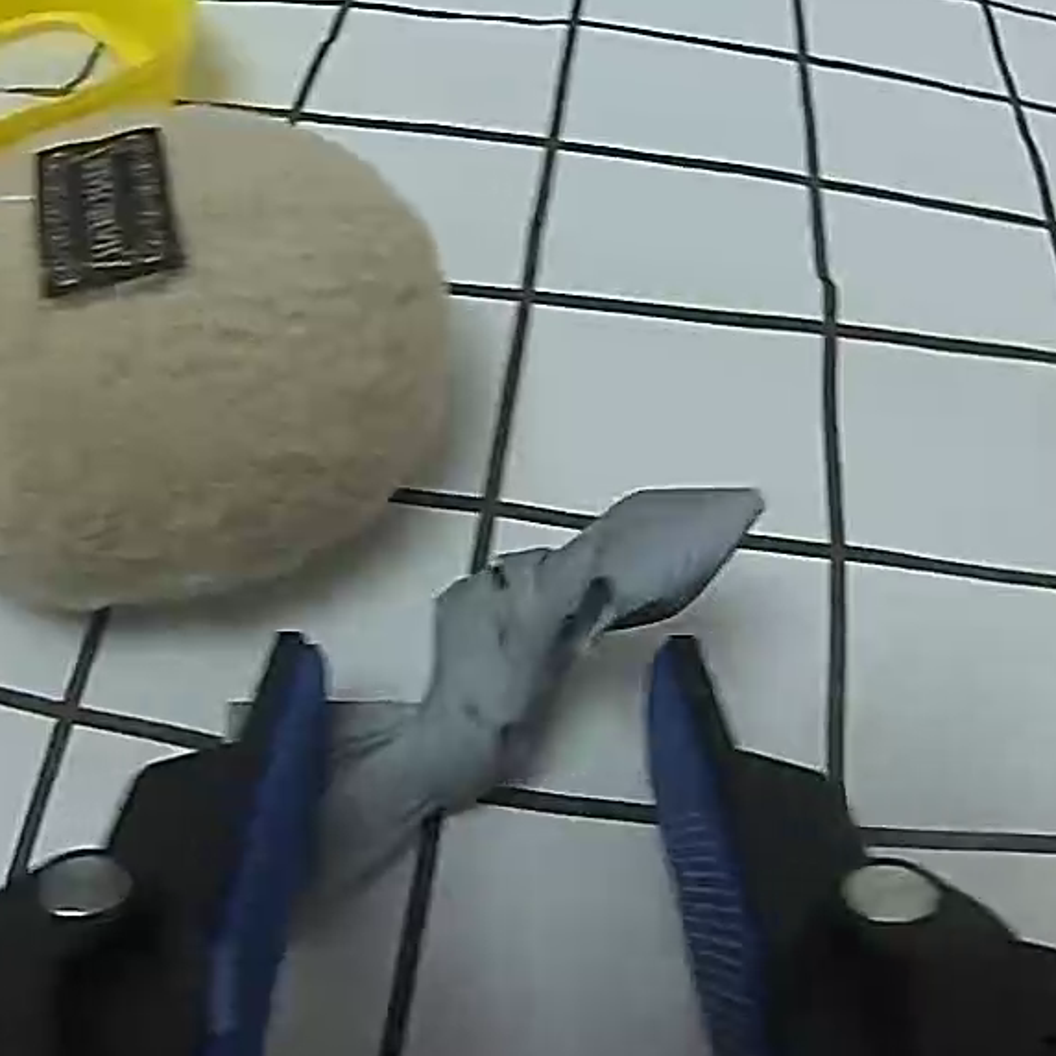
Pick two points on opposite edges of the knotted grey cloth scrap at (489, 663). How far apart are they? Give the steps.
True span ≈ 2.0 cm
Opposite edges: (434, 603), (548, 726)
Span in the image = √((548 - 434)² + (726 - 603)²) = 168 px
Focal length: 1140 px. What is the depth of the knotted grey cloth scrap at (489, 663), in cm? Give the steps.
Depth = focal length × true span / span in the image = 1140 × 2.0 / 168 = 13.6 cm
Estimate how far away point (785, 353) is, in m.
0.167
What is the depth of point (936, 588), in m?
0.143
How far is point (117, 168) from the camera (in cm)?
12.6
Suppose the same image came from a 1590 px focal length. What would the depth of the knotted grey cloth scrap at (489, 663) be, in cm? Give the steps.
Depth = focal length × true span / span in the image = 1590 × 2.0 / 168 = 18.9 cm
